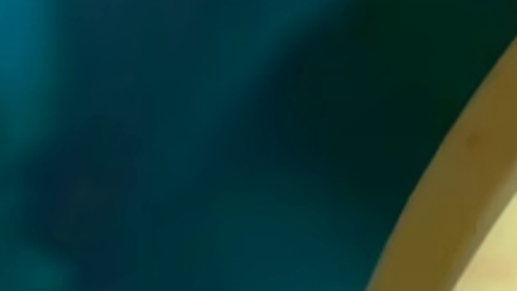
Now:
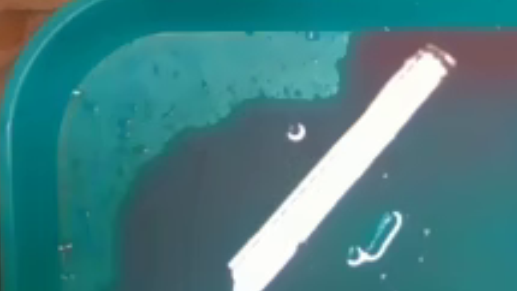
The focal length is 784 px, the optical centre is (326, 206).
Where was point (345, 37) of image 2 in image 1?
out of view
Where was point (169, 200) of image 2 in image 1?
out of view
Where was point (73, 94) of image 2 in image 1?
out of view
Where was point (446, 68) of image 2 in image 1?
out of view
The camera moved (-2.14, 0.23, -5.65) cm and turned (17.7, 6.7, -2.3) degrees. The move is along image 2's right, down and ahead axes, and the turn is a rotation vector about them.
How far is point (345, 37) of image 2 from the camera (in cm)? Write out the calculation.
In image 1: out of view, so can't triangulate
Depth ~ 24.1 cm
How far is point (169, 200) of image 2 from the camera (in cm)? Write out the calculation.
In image 1: out of view, so can't triangulate
Depth ~ 23.1 cm
